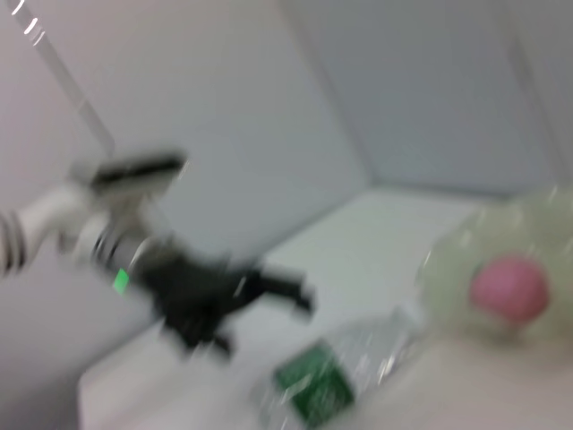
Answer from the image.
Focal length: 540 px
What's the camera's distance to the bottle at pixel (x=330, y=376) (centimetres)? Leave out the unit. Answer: 46.0
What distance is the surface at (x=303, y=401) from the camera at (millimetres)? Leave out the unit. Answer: 455
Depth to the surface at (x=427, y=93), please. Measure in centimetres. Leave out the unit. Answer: 72.6
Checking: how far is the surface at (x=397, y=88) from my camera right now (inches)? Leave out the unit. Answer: 30.7
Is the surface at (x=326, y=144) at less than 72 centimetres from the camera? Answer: No.
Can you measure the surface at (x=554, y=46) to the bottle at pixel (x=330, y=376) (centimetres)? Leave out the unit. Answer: 37.4
